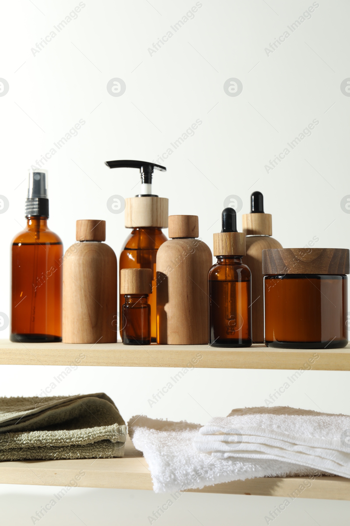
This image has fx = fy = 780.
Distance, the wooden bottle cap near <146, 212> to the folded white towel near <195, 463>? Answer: It's about 0.220 m.
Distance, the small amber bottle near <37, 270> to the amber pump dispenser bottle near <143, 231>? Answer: It's about 0.101 m.
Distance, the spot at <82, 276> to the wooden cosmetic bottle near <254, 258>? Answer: It's about 0.152 m.
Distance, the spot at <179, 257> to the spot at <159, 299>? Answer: It's about 0.040 m.
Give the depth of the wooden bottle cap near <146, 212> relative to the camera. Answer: It's 0.688 m away.
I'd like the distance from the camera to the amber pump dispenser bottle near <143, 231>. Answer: Close to 0.700 m.
